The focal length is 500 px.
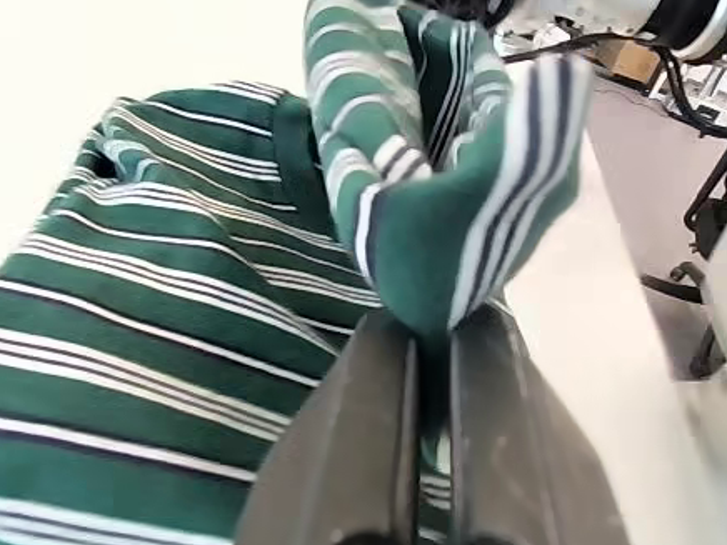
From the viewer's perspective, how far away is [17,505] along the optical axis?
11.9 cm

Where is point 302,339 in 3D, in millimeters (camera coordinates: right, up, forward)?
(-18, -20, 156)

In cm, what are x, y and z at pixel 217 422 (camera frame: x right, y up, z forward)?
(-3.7, -3.9, 13.7)

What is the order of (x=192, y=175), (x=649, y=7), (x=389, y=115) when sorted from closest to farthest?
(x=389, y=115) < (x=192, y=175) < (x=649, y=7)

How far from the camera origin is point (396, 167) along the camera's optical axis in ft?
0.251

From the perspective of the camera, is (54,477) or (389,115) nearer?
(389,115)

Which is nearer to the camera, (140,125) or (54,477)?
(54,477)

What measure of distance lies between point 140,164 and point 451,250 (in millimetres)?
173

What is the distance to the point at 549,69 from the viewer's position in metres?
0.058

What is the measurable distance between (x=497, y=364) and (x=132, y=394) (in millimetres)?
104

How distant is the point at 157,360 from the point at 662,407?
207 millimetres

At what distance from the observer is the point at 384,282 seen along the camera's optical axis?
0.073 meters

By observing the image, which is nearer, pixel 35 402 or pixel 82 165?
pixel 35 402

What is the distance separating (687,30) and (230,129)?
0.952 ft

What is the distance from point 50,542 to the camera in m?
0.122

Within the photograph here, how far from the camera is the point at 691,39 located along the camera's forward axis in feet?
0.991

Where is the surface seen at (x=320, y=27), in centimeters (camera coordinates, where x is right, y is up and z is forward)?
(-1.0, 5.7, 11.7)

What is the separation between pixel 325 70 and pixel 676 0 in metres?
0.304

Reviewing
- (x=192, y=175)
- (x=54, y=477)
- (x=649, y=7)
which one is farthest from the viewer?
(x=649, y=7)

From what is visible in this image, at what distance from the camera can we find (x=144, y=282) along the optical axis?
0.518 feet

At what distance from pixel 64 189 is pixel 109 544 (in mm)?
129

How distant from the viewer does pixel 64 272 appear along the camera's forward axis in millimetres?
156

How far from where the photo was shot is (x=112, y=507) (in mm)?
122
